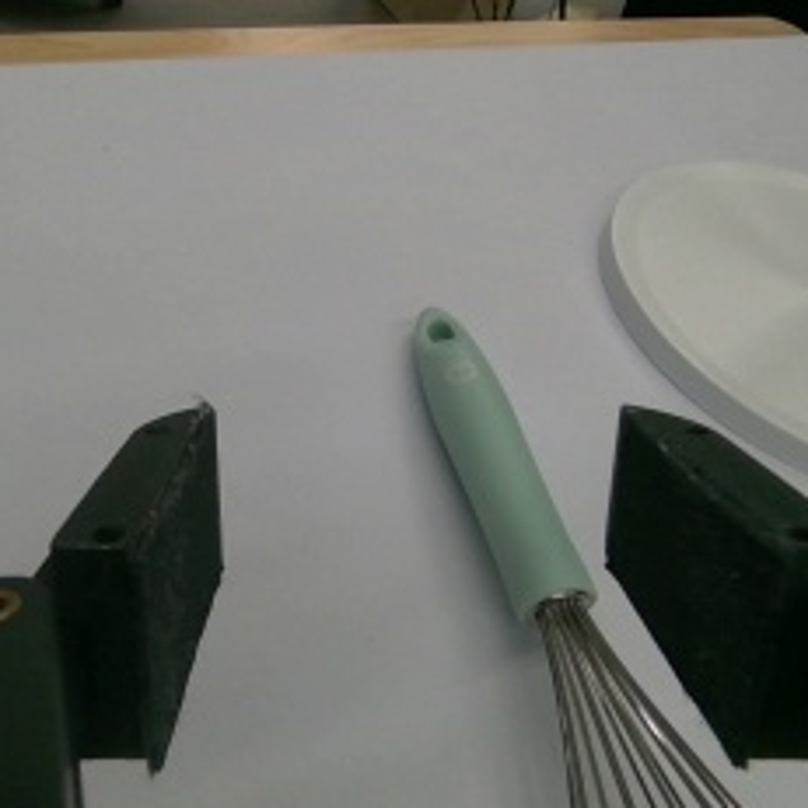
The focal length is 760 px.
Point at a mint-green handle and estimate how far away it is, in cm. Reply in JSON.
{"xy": [533, 550], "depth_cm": 20.2}
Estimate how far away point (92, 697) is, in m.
0.07
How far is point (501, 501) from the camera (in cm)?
21.5
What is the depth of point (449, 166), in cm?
37.3
